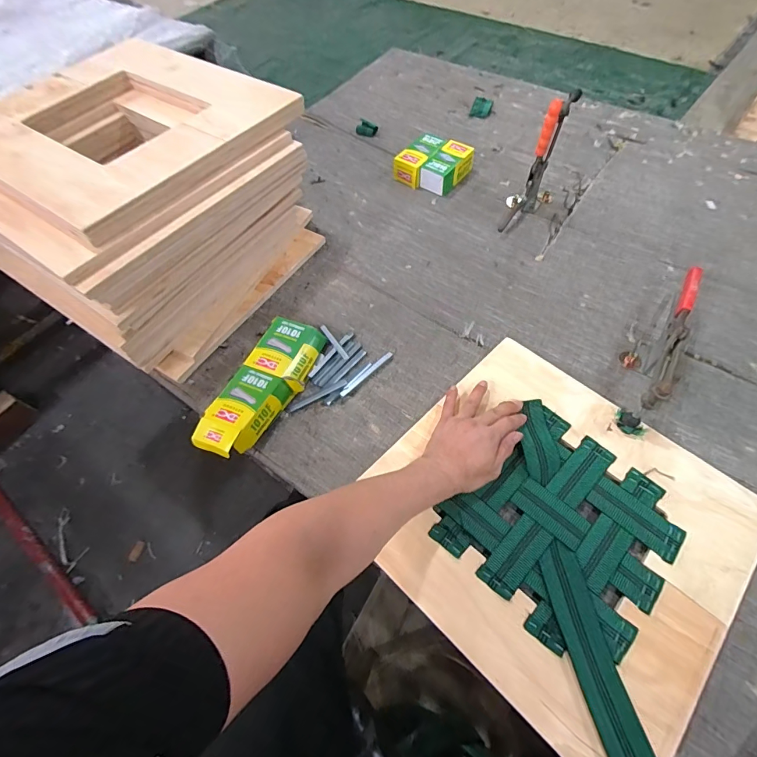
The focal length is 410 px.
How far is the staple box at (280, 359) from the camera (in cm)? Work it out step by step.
Edges: (302, 323), (273, 376)
Physical size ≈ 10.1 cm
Size in pixels = √((302 - 273)² + (376 - 323)²) = 60 px
Depth = focal length · physical size / size in pixels = 410 · 10.1 / 60 = 69.0 cm
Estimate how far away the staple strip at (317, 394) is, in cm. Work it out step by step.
Edges: (286, 410), (347, 382)
Physical size ≈ 10.8 cm
Size in pixels = √((347 - 286)² + (410 - 382)²) = 67 px
Depth = focal length · physical size / size in pixels = 410 · 10.8 / 67 = 66.1 cm
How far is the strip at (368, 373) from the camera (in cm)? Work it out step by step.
Edges: (339, 395), (392, 352)
Physical size ≈ 11.3 cm
Size in pixels = √((392 - 339)² + (395 - 352)²) = 68 px
Depth = focal length · physical size / size in pixels = 410 · 11.3 / 68 = 68.1 cm
